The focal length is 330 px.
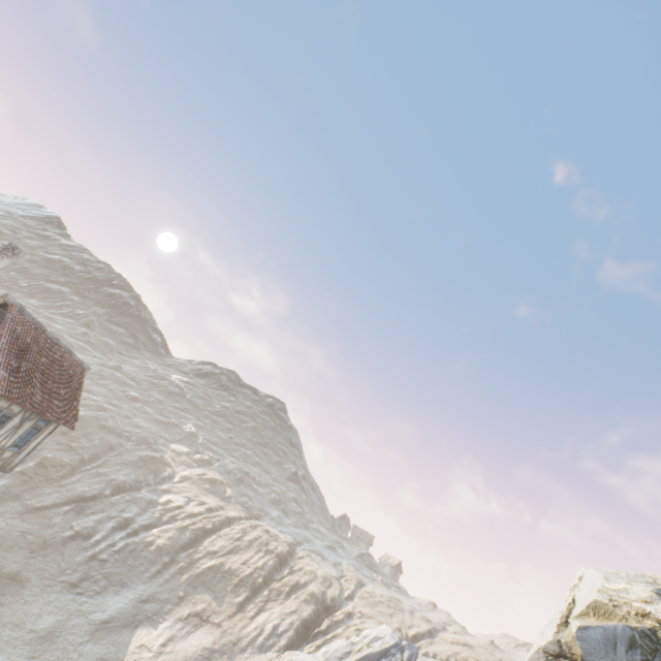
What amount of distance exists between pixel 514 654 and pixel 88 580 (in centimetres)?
5470

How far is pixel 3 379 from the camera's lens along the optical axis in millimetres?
13383

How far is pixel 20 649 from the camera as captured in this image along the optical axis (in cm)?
2075

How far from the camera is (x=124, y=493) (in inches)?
1592

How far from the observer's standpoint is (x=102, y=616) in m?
25.8

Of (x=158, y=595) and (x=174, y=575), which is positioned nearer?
(x=158, y=595)

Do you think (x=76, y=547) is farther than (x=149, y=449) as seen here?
No

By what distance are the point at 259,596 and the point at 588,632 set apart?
31765 millimetres

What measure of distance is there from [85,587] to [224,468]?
1472 inches

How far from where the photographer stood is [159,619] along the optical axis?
92.3ft

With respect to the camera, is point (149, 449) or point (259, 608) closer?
point (259, 608)

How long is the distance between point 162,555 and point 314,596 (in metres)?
17.4

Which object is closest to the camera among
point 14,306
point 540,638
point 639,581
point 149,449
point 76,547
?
point 14,306

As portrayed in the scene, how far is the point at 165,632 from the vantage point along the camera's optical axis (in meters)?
27.2

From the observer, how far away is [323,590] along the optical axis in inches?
1593

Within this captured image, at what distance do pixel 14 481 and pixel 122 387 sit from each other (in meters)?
39.5

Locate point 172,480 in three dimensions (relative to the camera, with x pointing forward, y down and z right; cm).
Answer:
(4988, 2268, -2377)

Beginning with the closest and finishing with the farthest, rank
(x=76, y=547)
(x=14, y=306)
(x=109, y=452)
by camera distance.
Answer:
(x=14, y=306) → (x=76, y=547) → (x=109, y=452)

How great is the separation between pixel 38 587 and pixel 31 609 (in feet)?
6.41

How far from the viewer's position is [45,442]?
38.8 meters

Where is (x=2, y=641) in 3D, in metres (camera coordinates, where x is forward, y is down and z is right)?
(20.62, 19.43, -20.46)

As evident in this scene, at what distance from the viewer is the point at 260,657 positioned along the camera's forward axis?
1103 inches

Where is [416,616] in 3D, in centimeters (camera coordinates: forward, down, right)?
(4550, 3931, 1187)
